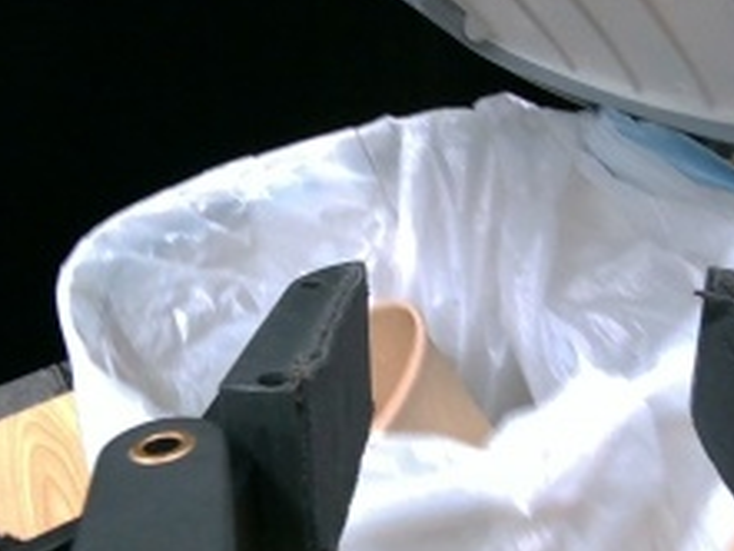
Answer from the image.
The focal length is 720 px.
Depth check: is the point at 606,107 in front of the point at 147,111 from the camera's point of view?
Answer:
yes
More than 2 m between the camera and the point at 373,84?
Answer:
no
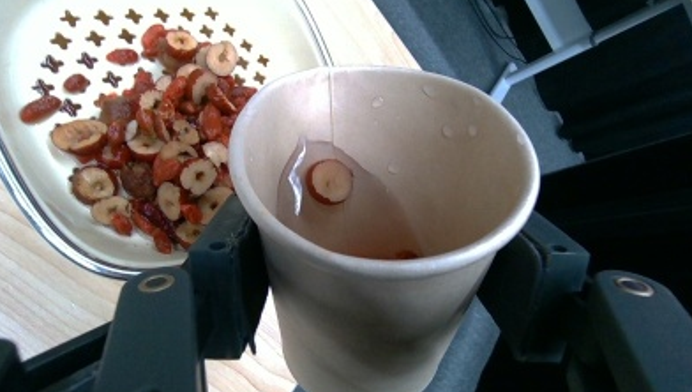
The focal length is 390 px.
Depth check: is the point at 120,223 in front of the point at 682,115 from the camera's point of view?
Answer:
yes
More than 4 m between the camera and the point at 579,133?
Answer:
no
